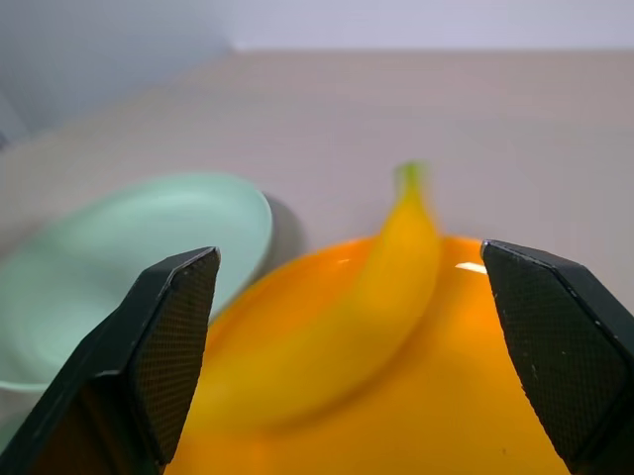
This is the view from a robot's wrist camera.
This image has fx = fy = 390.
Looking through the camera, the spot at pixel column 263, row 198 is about 29.3 cm away.
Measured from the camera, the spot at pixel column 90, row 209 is 31.9 cm away.
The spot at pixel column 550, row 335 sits 7.3 cm from the camera.
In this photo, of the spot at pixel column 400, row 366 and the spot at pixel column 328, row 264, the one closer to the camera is the spot at pixel column 400, row 366.
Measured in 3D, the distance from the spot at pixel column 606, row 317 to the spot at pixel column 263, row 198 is 24.8 cm.
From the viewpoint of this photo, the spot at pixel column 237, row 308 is 20.2 cm away.
